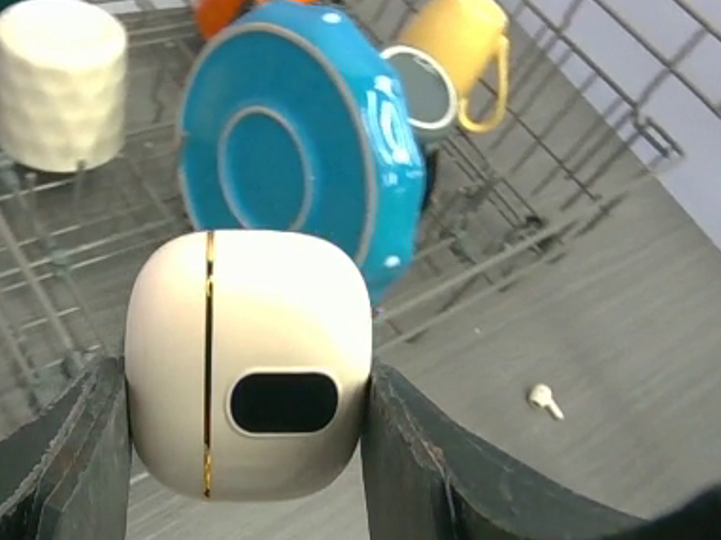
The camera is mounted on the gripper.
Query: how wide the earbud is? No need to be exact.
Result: 4 cm
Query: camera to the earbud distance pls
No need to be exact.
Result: 12 cm
